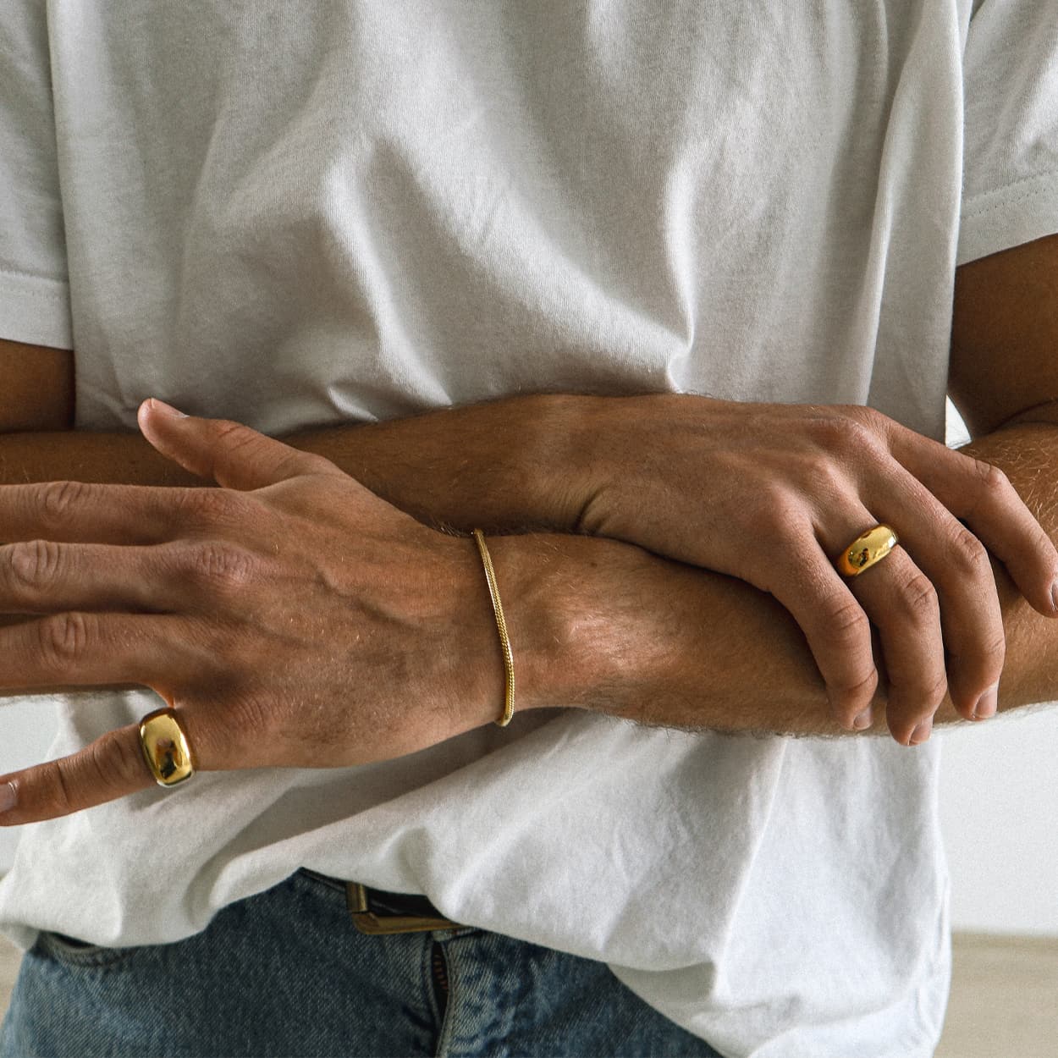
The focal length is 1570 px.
How far does the gold chain bracelet near column 502, row 629 lie from the point of view of this shot? (in cm) Roughly is fine. Say it as you would aloud.
Answer: fifty-one centimetres
Quick question, how long is the gold chain bracelet near column 502, row 629? (in cm) Roughly is fine. Say it as you would aloud.
Answer: six centimetres
the depth at the belt buckle near column 384, row 919? (in cm) Roughly is fine. Say it as you would aloud.
Answer: sixty-one centimetres
Find the depth of the gold ring near column 166, row 748. (in cm) Roughly is fine. Say it as you would aloud.
Answer: forty-eight centimetres
The gold ring near column 166, row 748 length? (in cm) Roughly is fine. Say it as you would aloud.
Answer: two centimetres
